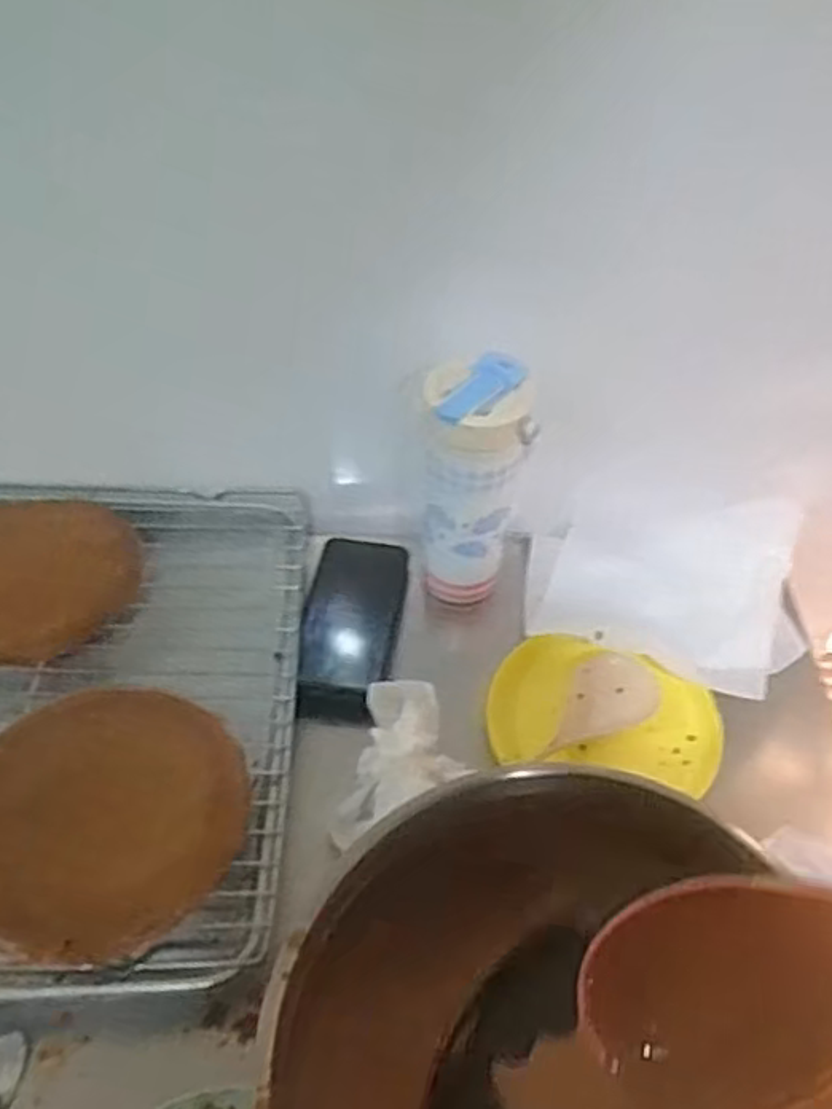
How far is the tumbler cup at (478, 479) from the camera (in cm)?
73.3
